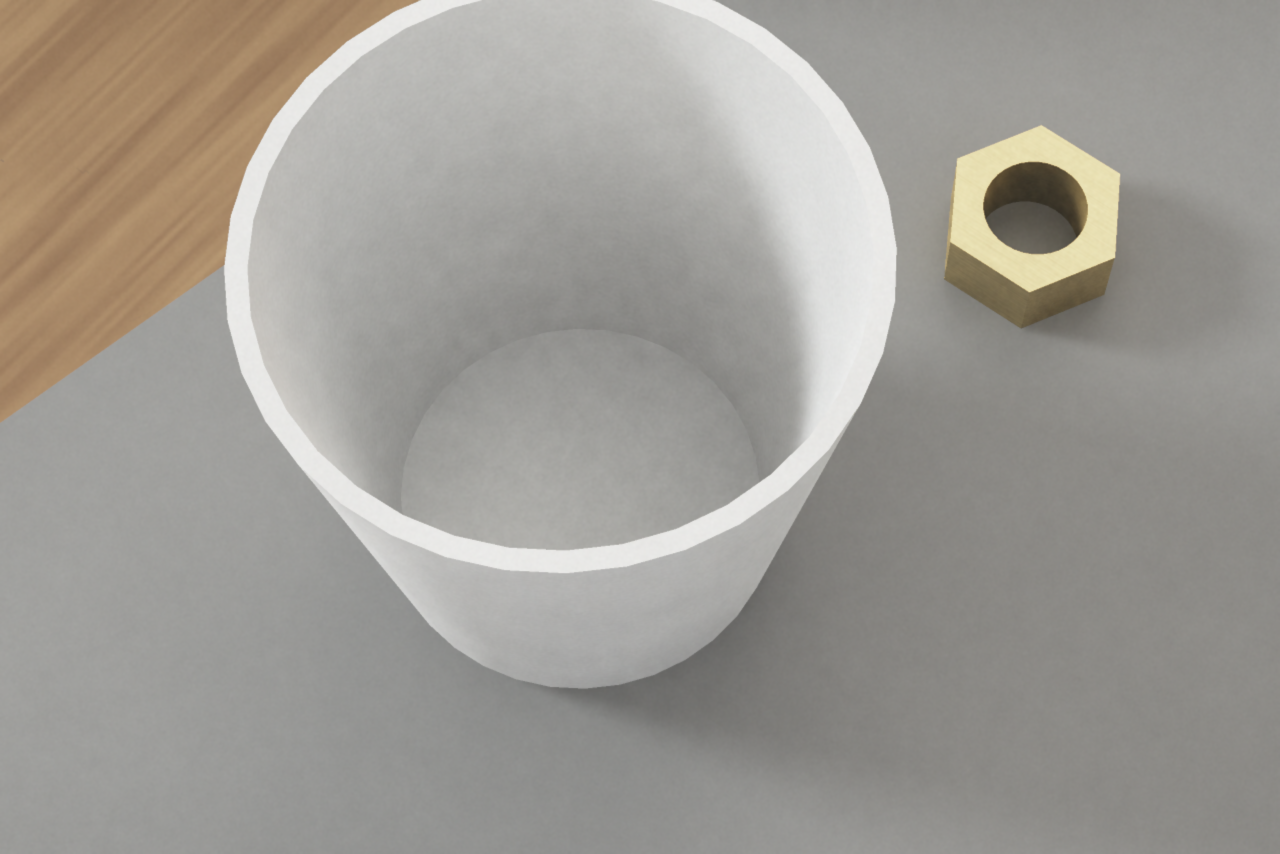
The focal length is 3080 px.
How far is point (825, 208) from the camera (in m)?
0.421
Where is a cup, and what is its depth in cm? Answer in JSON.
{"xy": [563, 314], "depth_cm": 48.3}
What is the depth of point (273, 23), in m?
0.515
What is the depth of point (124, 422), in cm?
48.6
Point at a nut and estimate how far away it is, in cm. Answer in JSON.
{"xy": [1047, 183], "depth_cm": 49.2}
